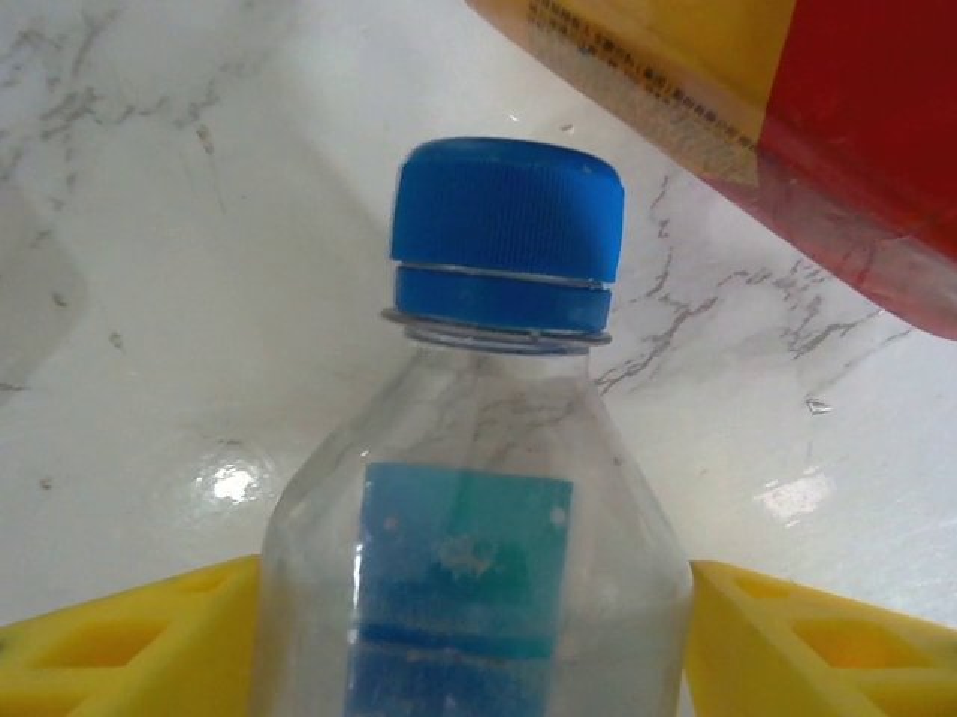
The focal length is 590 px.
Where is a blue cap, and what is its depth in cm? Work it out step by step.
Pixel: (506, 224)
Endpoints: (393, 223), (619, 246)
Span in the image = √((619 - 393)² + (246 - 223)²) = 227 px
Actual span ≈ 3.0 cm
Depth = focal length · actual span / span in the image = 590 · 3.0 / 227 = 7.8 cm
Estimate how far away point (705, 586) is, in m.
0.083
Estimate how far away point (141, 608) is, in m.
0.072
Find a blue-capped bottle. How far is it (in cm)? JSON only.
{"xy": [473, 559], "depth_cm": 6.8}
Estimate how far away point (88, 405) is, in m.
0.122
